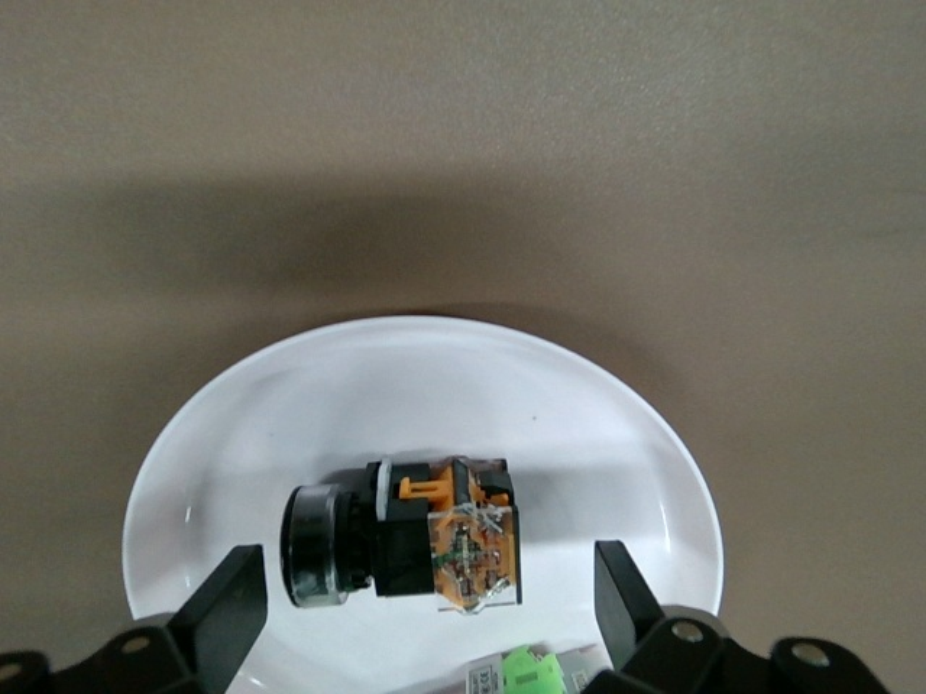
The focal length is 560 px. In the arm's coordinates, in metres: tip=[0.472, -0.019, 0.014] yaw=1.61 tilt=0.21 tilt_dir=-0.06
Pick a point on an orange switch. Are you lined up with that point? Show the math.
Orange switch: at (420, 532)
Where the gripper would land: (429, 552)
Error right in the image ~ -0.001 m
Error up in the image ~ 0.013 m
Image right, in the arm's axes = (cos(yaw), sin(yaw)) = (cos(1.61), sin(1.61)) = (-0.039, 0.999)
Image up, in the arm's axes = (-sin(yaw), cos(yaw)) = (-0.999, -0.039)
Move = error right * image right + error up * image up = -0.001 * (-0.039, 0.999) + 0.013 * (-0.999, -0.039) = (-0.013, -0.002) m
Target = tip + move = (0.472, -0.019) + (-0.013, -0.002) = (0.459, -0.021) m
Distance to move = sqrt((-0.013)**2 + (-0.002)**2) = 0.013 m
Lined up (within 0.02 m)? 0.013 < 0.02, so yes
